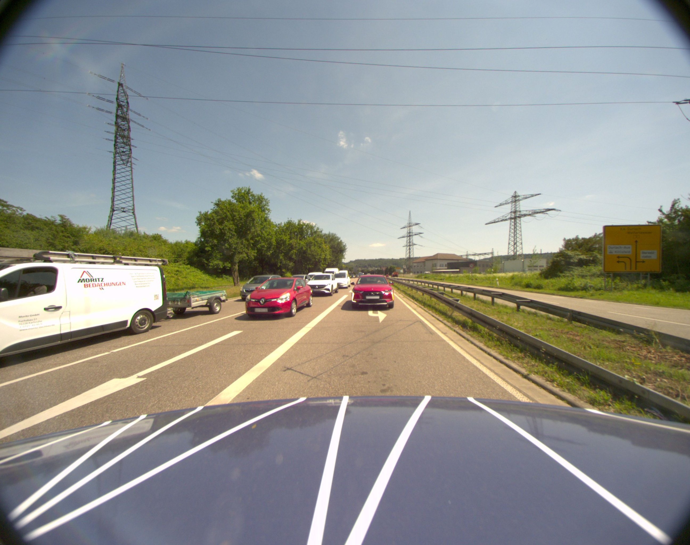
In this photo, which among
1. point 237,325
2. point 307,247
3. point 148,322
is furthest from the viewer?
point 307,247

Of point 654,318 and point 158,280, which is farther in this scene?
point 654,318

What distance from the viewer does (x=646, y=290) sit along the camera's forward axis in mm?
16819

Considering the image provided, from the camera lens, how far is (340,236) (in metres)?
72.9

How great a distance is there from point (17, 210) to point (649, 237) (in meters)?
41.1

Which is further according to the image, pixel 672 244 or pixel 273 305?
pixel 672 244

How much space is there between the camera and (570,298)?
18.2 meters

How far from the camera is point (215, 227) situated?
62.4ft

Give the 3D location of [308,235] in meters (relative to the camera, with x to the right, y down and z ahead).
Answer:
(-6.79, -7.02, 43.30)

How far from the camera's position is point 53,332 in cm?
484

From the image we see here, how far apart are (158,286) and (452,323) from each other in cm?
895

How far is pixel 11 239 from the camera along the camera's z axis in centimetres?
1283

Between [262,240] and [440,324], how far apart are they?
3101 cm

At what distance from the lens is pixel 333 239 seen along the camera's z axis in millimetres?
70177

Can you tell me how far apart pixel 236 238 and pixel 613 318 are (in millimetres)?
23597

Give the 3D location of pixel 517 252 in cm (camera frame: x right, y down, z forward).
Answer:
(4518, -600, 6413)

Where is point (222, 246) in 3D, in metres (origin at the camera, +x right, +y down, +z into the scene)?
(-10.01, -2.35, 19.58)

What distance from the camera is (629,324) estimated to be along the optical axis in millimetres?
8544

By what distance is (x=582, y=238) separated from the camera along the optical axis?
32.7 meters

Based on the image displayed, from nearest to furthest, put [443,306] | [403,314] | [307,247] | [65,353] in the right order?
1. [65,353]
2. [443,306]
3. [403,314]
4. [307,247]

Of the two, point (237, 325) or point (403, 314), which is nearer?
point (237, 325)

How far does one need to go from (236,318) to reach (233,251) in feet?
39.8

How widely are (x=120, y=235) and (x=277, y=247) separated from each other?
18884mm
